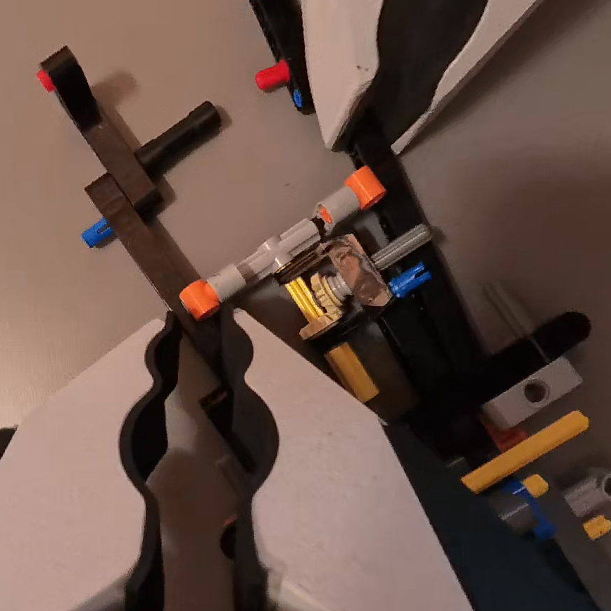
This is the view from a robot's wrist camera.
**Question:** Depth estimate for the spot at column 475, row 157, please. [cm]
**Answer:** roughly 17.3 cm

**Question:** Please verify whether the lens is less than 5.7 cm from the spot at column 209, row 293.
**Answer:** no

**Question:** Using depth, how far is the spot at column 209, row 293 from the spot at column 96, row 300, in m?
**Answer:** roughly 0.035 m

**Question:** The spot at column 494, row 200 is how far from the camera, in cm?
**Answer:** roughly 17.3 cm

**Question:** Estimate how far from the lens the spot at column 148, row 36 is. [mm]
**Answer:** roughly 161 mm

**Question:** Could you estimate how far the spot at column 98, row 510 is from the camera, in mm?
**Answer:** roughly 72 mm

